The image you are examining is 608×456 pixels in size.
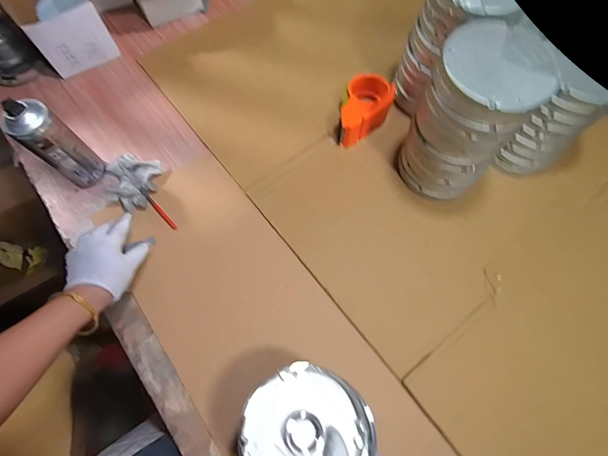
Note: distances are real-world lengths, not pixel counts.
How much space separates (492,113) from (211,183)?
17.40 inches

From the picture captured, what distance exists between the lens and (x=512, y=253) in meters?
0.545

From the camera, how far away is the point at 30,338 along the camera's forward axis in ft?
1.168

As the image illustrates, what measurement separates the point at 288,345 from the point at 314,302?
0.077 m

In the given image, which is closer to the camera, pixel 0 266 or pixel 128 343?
pixel 128 343

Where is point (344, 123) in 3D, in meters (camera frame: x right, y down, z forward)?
(0.070, -0.182, 0.573)

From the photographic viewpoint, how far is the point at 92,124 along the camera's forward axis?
64.6 centimetres

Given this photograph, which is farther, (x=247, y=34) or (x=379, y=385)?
(x=247, y=34)

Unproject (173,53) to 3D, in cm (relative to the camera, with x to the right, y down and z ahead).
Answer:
(-27.2, -36.5, 68.5)

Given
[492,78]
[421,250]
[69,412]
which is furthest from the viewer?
[69,412]

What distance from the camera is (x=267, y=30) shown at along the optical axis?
71.5cm

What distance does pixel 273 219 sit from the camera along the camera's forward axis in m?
0.576

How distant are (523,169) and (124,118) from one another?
0.745 metres

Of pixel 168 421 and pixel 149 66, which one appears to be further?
pixel 149 66

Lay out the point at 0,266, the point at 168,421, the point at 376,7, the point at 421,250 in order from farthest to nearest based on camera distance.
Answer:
the point at 0,266, the point at 376,7, the point at 421,250, the point at 168,421

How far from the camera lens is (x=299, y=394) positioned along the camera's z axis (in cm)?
39.2

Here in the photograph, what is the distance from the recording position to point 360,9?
2.476 ft

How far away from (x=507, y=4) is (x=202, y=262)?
572 mm

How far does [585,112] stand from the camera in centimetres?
46.7

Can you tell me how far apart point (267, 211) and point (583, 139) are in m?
0.593

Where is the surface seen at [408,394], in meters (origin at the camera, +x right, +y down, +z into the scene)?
(0.149, 0.237, 0.468)

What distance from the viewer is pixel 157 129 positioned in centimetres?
63.1

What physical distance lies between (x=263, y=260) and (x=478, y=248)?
361 mm
